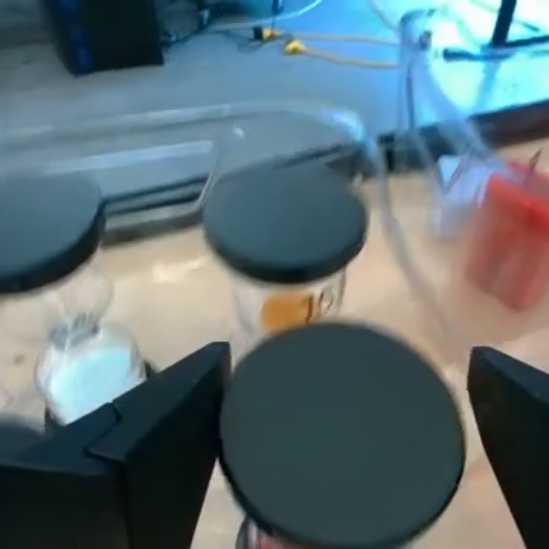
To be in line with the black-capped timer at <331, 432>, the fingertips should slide 0.5 cm left.
